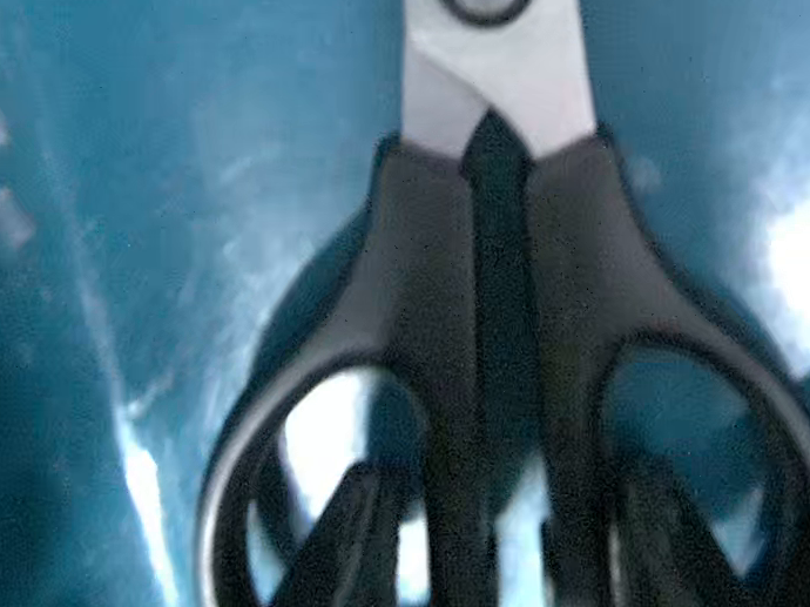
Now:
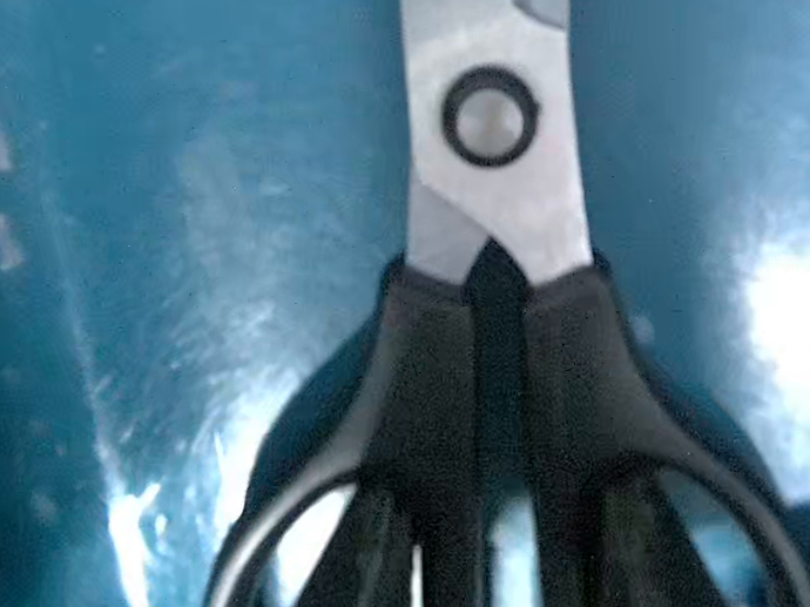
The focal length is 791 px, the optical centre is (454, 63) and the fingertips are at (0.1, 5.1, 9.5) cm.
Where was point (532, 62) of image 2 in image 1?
out of view
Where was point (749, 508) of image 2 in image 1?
[758, 384]
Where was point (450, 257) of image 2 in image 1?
[447, 129]
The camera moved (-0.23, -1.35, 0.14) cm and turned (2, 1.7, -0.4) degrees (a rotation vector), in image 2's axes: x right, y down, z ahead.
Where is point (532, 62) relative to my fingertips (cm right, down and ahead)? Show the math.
In image 1: out of view, so can't triangulate
Estimated depth ~ 8.5 cm
Right of the camera = (x - centre x) * depth / focal length = (532 - 454) * 8.5 / 791 = 0.8 cm
Down from the camera = (y - centre y) * depth / focal length = (62 - 63) * 8.5 / 791 = 0.0 cm
Offset = (right, down, depth) - fingertips = (0.8, 0.0, 8.5) - (0.1, 5.1, 9.5) = (0.7, -5.1, -1.0) cm
If I closed now, would that point be between the fingertips? no
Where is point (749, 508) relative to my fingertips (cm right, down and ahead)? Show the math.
In image 1: (758, 384)
Lens distortion: small, but non-square pixels can throw off triangulation
Estimated depth ~ 8.9 cm
Right of the camera ~ 3.3 cm
Down from the camera ~ 4.7 cm
Offset = (right, down, depth) - fingertips = (3.3, 4.7, 8.9) - (0.1, 5.1, 9.5) = (3.2, -0.4, -0.6) cm
If I closed now, would that point be between the fingertips? maybe
